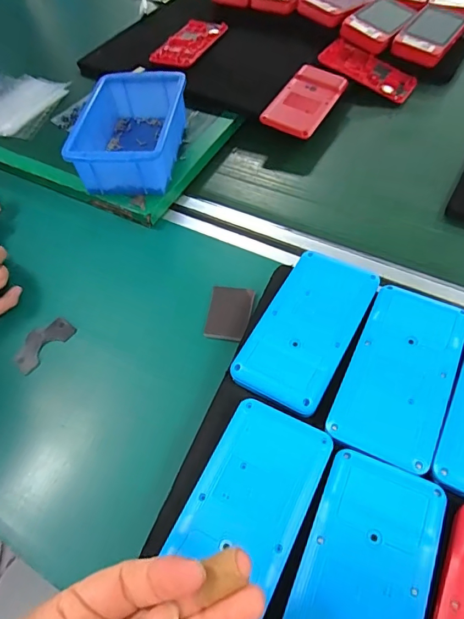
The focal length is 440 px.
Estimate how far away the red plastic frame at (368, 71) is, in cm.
55.0
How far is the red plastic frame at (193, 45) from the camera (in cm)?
58.4
